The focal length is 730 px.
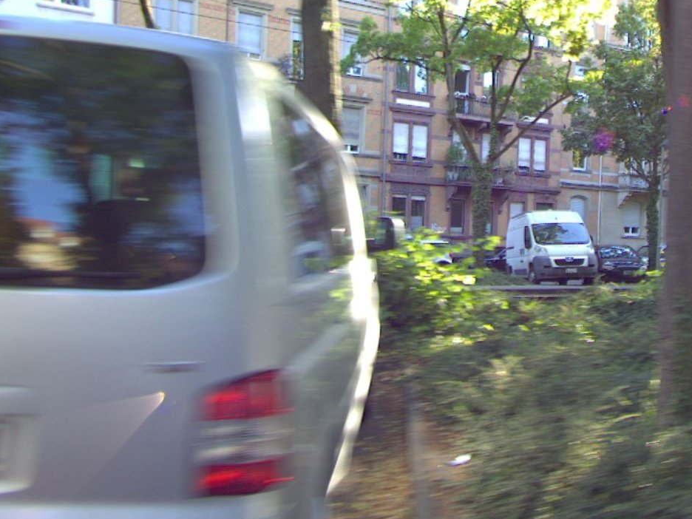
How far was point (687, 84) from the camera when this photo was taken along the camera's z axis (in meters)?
3.62

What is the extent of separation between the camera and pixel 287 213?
2.07 meters

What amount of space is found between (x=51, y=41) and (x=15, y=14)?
0.42 feet

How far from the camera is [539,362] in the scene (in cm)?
546

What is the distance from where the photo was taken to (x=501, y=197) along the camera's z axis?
40.2 metres

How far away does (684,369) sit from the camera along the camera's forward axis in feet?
12.0

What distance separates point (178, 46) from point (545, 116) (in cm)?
4183

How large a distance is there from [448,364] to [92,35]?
4.57 meters

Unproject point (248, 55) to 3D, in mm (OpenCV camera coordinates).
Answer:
(-262, -535, 2006)

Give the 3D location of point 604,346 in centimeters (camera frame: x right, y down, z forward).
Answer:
(222, 72, 607)

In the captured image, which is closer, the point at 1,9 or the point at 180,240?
the point at 180,240

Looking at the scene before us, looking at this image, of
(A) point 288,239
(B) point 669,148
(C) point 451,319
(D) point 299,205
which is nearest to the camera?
(A) point 288,239

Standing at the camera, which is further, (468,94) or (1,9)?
(468,94)

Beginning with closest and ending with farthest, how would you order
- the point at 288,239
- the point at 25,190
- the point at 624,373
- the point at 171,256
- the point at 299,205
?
the point at 171,256
the point at 25,190
the point at 288,239
the point at 299,205
the point at 624,373

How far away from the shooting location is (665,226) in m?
3.69

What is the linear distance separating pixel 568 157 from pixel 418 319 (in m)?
37.0

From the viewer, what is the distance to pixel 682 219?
365 centimetres

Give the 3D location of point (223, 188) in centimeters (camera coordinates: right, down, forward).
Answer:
(-28, -16, 176)

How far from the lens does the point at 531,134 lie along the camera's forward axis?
40957 millimetres

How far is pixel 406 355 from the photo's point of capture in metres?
6.51

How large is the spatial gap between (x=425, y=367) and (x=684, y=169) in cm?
308

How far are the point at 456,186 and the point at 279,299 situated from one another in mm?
37660

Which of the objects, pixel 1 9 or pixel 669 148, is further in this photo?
pixel 669 148
